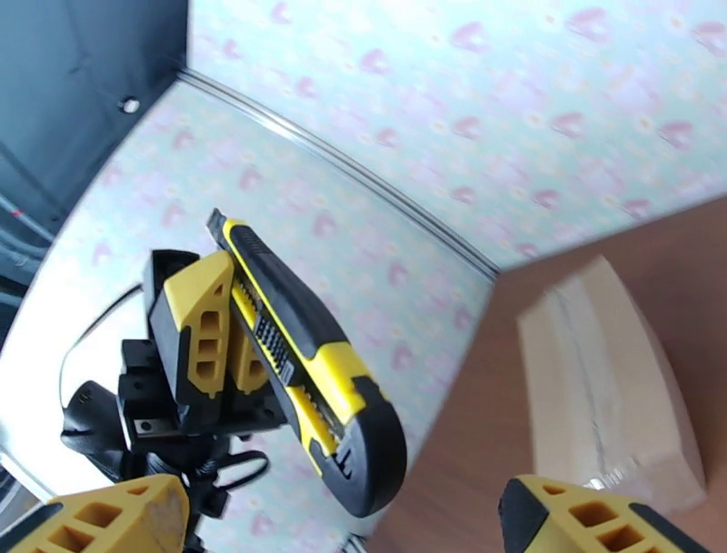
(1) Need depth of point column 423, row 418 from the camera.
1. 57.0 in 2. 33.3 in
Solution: 2
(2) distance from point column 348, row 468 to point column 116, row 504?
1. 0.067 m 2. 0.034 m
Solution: 1
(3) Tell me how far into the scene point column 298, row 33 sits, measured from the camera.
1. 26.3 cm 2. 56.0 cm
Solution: 2
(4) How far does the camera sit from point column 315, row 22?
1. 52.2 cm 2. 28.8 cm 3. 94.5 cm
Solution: 1
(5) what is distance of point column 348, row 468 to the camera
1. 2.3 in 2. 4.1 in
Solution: 2
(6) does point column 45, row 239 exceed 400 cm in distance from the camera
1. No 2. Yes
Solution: 1
